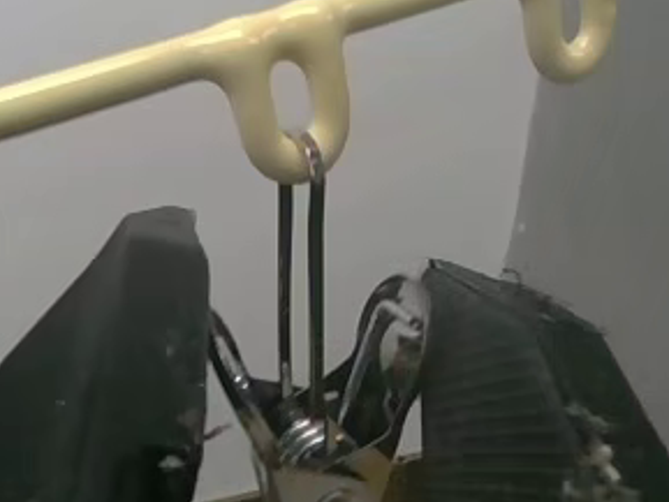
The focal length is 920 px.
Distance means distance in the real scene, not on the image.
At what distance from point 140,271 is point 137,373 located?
1.5 cm

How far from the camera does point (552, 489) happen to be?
71mm

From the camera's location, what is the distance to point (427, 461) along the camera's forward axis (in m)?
0.089

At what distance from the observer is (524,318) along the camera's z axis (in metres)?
0.085

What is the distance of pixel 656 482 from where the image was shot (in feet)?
0.226

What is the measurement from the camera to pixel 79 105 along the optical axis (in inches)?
4.52

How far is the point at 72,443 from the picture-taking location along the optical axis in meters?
0.064

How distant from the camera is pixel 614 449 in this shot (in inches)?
2.77

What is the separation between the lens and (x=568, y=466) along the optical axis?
0.070 metres

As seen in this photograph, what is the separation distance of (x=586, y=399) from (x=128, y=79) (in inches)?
2.78

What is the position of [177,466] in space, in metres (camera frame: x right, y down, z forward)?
(-0.012, 0.016, 0.067)

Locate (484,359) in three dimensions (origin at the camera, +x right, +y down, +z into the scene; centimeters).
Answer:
(1.3, 1.0, 8.5)

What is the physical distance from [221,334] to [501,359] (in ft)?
0.100

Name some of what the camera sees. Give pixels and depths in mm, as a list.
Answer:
- small metal clip [306,468]: 101 mm
